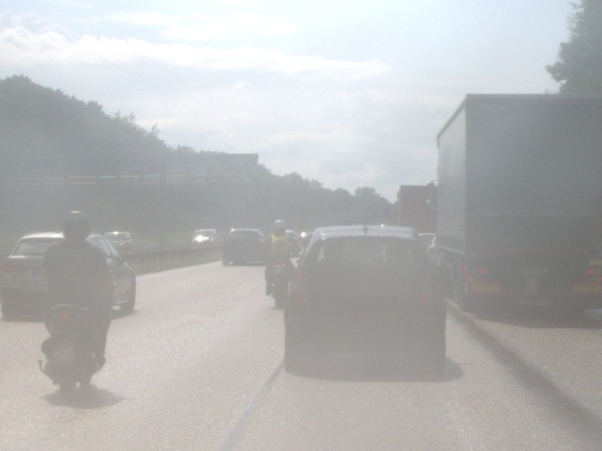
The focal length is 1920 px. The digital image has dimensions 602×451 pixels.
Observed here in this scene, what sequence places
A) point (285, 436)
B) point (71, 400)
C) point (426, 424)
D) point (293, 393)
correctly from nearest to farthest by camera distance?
point (285, 436) → point (426, 424) → point (71, 400) → point (293, 393)

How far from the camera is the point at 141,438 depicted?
13857mm

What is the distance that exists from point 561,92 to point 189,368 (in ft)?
48.0

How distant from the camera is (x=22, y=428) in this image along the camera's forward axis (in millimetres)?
14495

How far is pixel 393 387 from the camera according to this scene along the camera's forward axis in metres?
18.7

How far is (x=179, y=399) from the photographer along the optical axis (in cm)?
1699

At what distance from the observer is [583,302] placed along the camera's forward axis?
111ft

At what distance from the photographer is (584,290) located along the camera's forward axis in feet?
110

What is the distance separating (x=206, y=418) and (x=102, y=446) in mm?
1799

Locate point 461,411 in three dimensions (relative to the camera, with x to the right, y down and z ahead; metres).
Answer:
(1.35, 1.56, 16.08)

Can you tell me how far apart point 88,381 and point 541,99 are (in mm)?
18383

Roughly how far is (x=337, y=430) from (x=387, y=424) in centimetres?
52

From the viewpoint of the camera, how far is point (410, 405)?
16.6 metres

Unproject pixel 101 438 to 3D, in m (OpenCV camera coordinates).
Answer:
(-1.43, 1.52, 13.81)

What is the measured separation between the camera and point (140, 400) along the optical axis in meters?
17.1

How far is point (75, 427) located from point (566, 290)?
20232 mm

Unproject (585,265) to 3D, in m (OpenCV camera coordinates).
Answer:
(5.02, 0.70, 33.71)

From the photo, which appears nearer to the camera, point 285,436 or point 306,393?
point 285,436

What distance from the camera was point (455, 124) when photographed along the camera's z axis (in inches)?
1345

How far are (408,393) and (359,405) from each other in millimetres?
1343

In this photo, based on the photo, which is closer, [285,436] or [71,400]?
[285,436]

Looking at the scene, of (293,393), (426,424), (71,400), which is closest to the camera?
(426,424)
